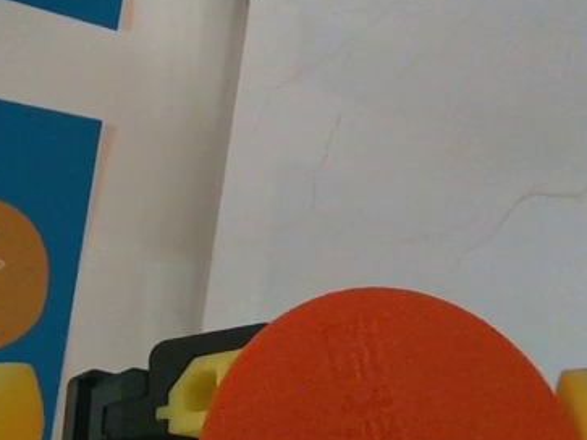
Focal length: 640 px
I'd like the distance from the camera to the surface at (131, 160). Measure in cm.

74.7cm.

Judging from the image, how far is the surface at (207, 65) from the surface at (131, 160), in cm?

15.9cm.

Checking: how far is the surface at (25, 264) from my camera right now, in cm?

68.7cm.

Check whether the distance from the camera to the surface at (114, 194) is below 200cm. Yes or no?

Yes.

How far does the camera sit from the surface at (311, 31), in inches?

24.5in.

